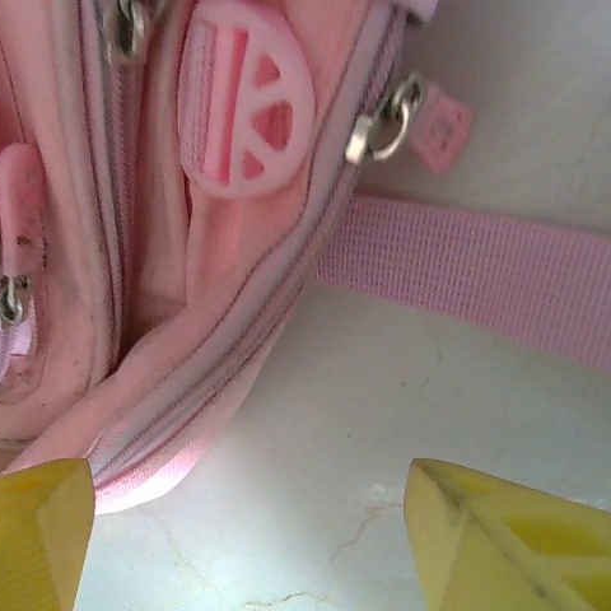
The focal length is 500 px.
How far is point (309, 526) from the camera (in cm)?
16.3
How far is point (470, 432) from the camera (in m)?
0.121
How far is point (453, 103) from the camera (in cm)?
10.2
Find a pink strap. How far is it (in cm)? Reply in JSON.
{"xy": [564, 292], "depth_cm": 10.2}
